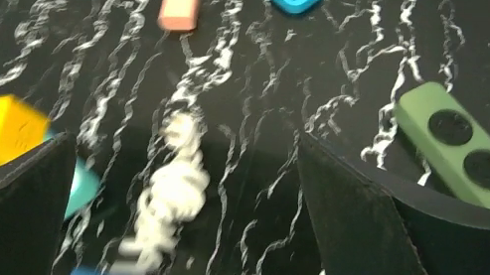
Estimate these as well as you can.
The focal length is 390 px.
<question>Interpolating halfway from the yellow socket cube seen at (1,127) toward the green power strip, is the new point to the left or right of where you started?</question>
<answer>right</answer>
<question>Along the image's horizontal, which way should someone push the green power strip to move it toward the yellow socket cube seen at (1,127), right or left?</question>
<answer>left</answer>
